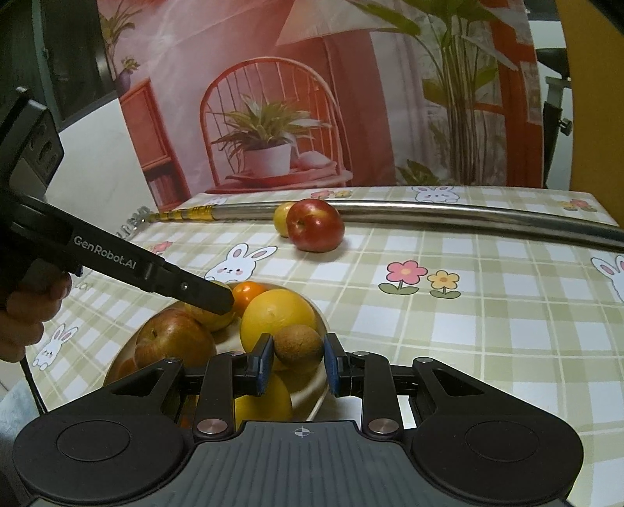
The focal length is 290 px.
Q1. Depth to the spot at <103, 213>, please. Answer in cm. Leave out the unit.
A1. 133

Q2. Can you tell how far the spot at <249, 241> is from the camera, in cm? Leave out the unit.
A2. 44

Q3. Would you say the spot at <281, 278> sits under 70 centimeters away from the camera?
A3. Yes.

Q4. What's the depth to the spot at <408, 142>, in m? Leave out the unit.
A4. 0.63

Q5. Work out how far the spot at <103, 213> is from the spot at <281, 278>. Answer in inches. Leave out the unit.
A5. 59

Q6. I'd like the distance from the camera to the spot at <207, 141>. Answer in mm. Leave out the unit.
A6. 805

